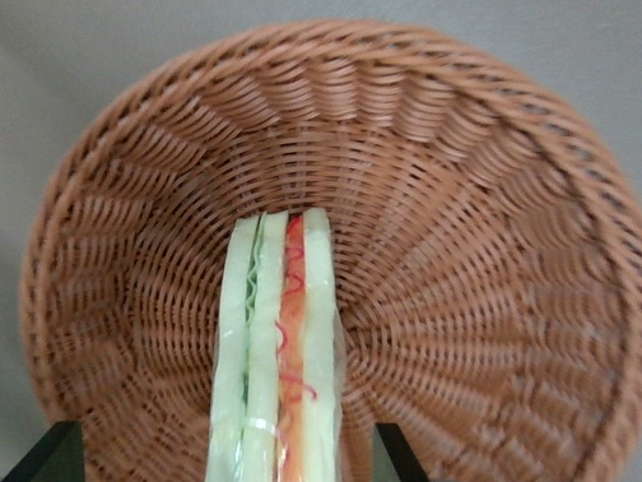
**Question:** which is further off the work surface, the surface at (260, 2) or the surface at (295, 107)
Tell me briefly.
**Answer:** It's the surface at (295, 107).

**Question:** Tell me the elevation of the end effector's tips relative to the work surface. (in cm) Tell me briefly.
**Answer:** The tips are 12.4 cm up.

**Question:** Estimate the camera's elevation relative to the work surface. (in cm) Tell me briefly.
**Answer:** It's 26.2 cm up.

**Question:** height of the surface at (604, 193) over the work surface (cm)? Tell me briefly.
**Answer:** Its height is 5.4 cm.

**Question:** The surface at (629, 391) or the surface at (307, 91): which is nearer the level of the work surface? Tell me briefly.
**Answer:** It's the surface at (307, 91).

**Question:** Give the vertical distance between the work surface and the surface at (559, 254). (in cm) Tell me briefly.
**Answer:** Its height is 3.1 cm.

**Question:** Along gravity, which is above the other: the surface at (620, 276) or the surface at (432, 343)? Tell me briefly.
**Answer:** The surface at (620, 276) is higher.

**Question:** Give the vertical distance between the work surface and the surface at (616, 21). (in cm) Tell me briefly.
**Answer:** Its height is 0.0 cm.

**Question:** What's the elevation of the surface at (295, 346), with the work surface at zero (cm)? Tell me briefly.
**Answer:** Its height is 7.7 cm.

